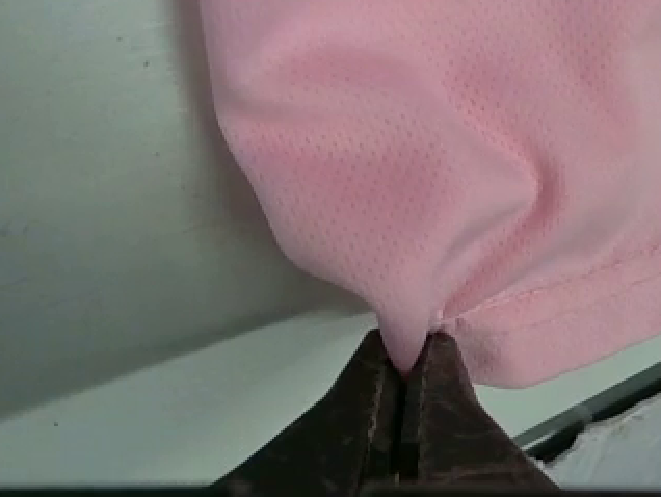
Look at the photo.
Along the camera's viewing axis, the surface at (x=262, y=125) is 12.0 cm out.
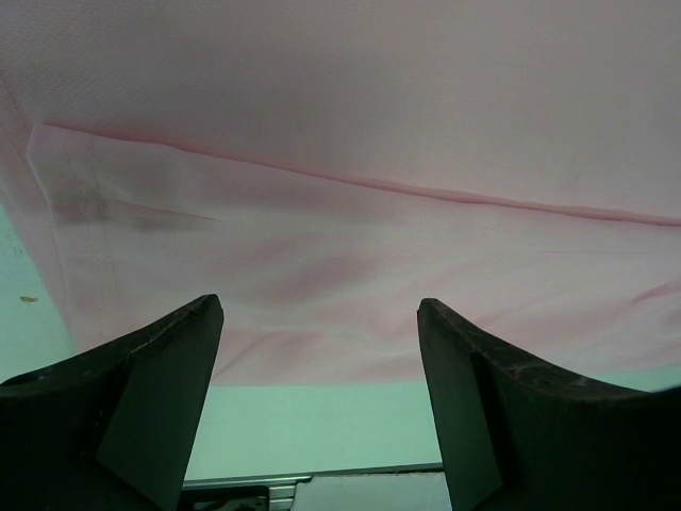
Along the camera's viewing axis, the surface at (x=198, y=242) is 18.0 cm out.
